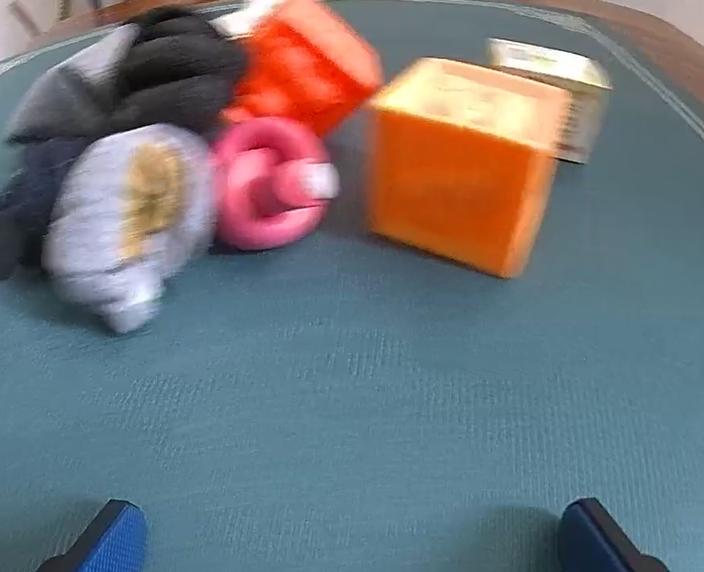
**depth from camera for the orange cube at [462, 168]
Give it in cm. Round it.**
14cm, roughly.

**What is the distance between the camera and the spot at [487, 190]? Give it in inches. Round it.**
The depth is 6in.

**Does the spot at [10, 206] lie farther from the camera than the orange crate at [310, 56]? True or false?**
False

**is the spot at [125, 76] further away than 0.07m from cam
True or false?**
True

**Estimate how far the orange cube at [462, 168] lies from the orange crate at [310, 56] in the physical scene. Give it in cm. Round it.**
About 8cm, straight-line.

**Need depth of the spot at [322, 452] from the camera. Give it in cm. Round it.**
12cm or so.

